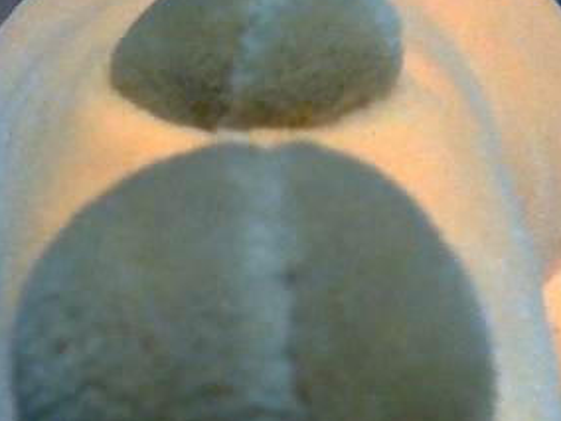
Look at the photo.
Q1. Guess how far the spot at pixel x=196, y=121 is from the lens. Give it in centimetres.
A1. 7.4 centimetres

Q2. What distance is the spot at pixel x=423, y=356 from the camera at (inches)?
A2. 2.6 inches

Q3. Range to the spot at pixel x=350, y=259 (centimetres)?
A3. 6.8 centimetres

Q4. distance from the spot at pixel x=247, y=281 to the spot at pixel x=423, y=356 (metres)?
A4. 0.016 metres

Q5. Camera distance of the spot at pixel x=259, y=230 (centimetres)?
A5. 6.6 centimetres

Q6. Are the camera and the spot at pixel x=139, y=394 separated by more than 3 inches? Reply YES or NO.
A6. NO

